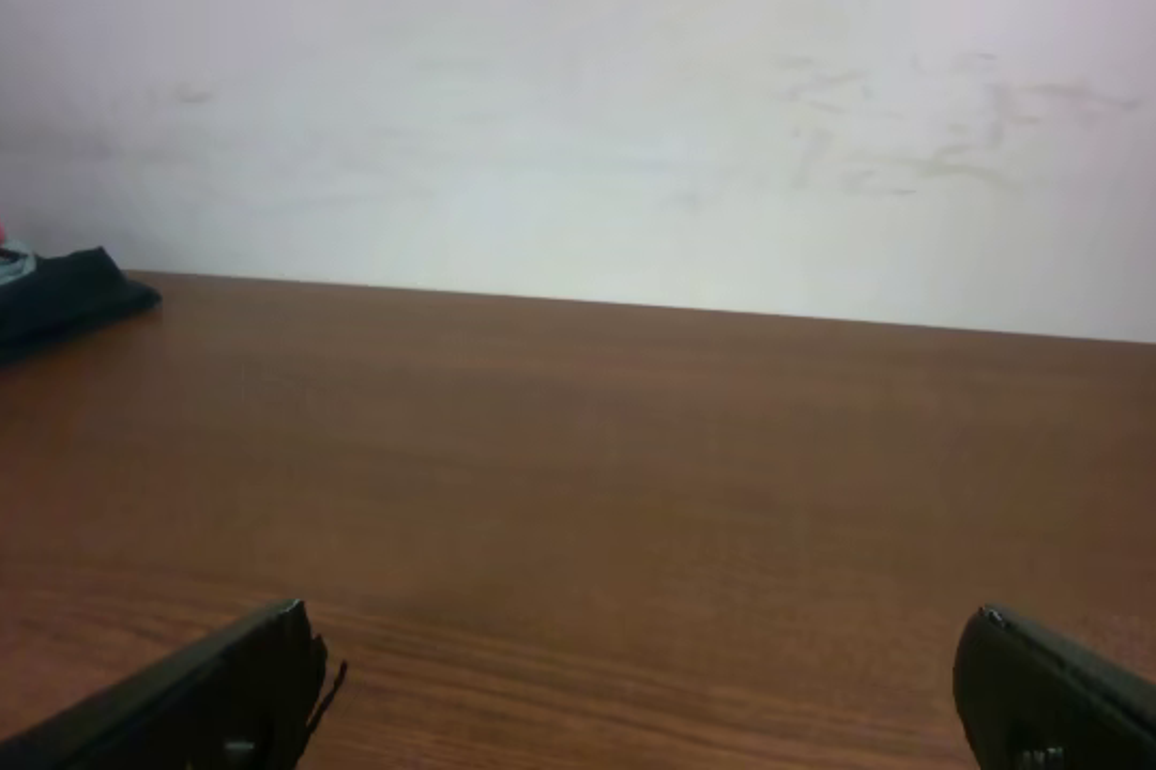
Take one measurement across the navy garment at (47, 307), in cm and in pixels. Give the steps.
Physical span: about 6.1 cm
Opposite edges: (34, 273), (60, 341)
Span in the image = sqrt((60 - 34)^2 + (341 - 273)^2) = 73 px
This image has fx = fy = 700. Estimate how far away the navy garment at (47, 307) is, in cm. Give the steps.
Depth = focal length * physical span / span in the image = 700 * 6.1 / 73 = 58.5 cm
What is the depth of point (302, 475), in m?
0.413
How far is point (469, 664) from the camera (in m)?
0.296
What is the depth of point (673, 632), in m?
0.310
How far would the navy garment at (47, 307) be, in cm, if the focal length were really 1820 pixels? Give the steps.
Depth = focal length * physical span / span in the image = 1820 * 6.1 / 73 = 152.1 cm
